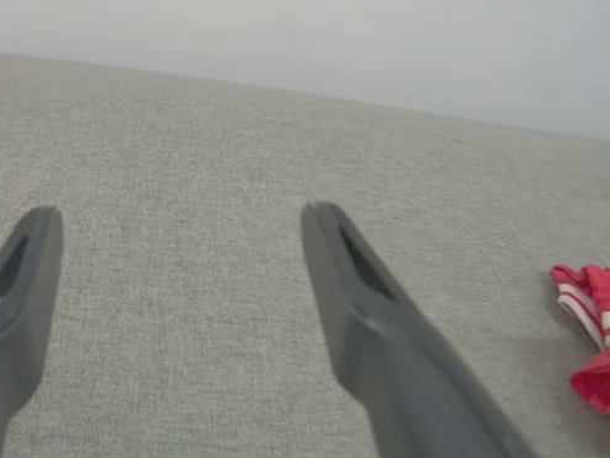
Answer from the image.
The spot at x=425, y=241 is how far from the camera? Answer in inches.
12.4
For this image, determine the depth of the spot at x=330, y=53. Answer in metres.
0.578
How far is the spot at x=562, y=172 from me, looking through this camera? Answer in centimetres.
39.2
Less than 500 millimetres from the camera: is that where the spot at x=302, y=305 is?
yes
